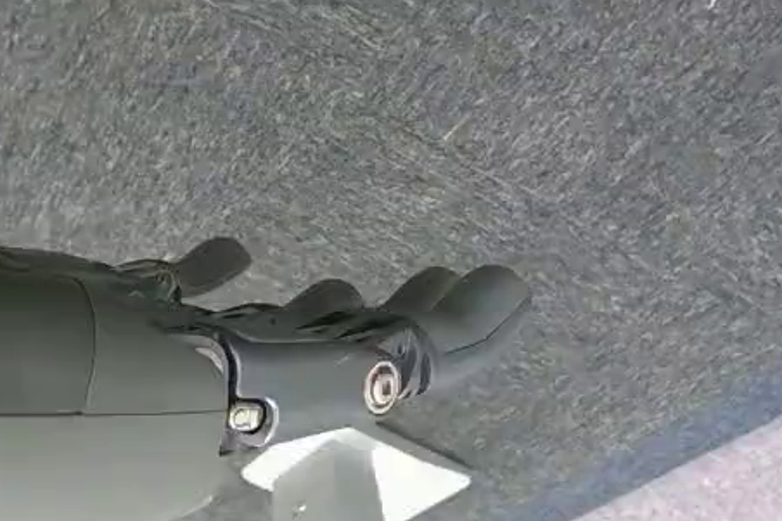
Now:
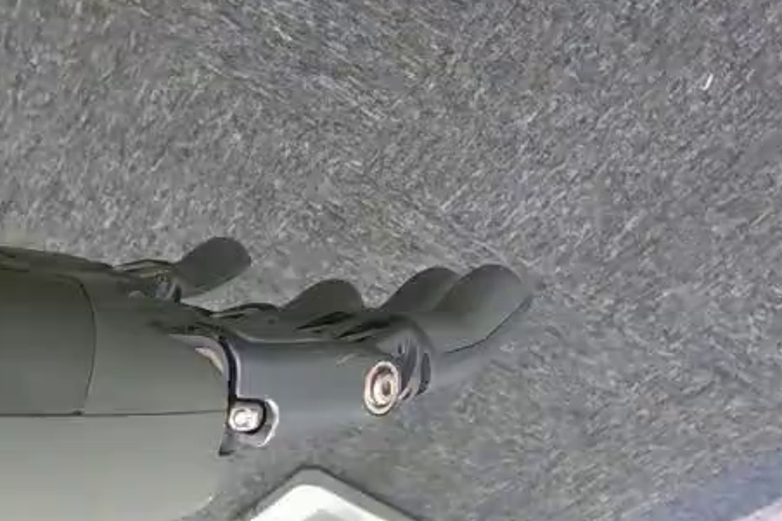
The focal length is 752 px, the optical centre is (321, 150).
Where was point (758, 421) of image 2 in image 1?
[760, 341]
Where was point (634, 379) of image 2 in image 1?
[638, 304]
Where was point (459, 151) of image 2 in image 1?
[461, 79]
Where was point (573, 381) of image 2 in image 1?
[577, 307]
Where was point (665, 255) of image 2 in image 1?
[669, 178]
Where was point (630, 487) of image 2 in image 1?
[634, 409]
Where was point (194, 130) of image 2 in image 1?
[193, 66]
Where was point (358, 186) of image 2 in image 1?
[360, 118]
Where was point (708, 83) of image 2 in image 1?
[713, 1]
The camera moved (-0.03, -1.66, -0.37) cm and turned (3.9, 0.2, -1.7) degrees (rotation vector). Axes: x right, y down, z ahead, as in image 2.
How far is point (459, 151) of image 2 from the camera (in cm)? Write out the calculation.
Same point in image 1: (461, 79)
Lens distortion: small
Without the rotation = (461, 79) rotated by (-3.9, -0.2, 1.7) degrees = (459, 135)
Shift in y = 135 - 151 = -16 px
Pixels from centre = 135 - 150 = -15 px
Depth = (focal length · move down - pixels from centre · move ahead) / shift = (752 · (-1.66) - (-15) · (-0.37)) / (-16) = (-1248.32 - 5.55) / (-16) = -1253.87 / (-16) = 78.4 cm
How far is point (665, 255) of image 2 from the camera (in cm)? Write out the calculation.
Same point in image 1: (669, 178)
Lens distortion: small
Without the rotation = (669, 178) rotated by (-3.9, -0.2, 1.7) degrees = (666, 240)
Shift in y = 240 - 255 = -15 px
Pixels from centre = 240 - 150 = 90 px
Depth = (focal length · move down - pixels from centre · move ahead) / shift = (752 · (-1.66) - 90 · (-0.37)) / (-15) = (-1248.32 - (-33.3)) / (-15) = -1215.02 / (-15) = 81.0 cm
